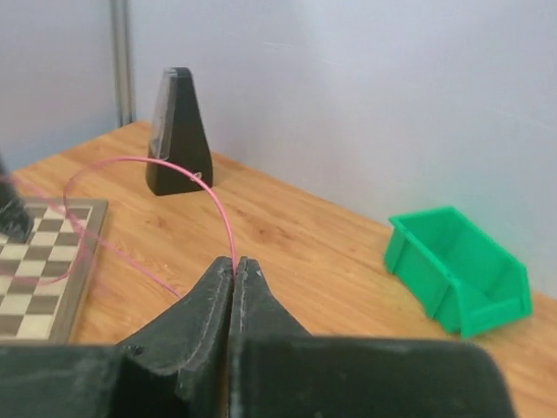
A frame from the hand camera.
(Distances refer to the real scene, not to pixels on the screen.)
* **est. distance the spot at pixel (16, 246) to the spot at pixel (139, 287):** 17.1cm
* **the spot at pixel (194, 256) → the spot at pixel (171, 54) length:** 42.9cm
* **closer to camera (the spot at pixel (171, 54) vs the spot at pixel (489, 295)):** the spot at pixel (489, 295)
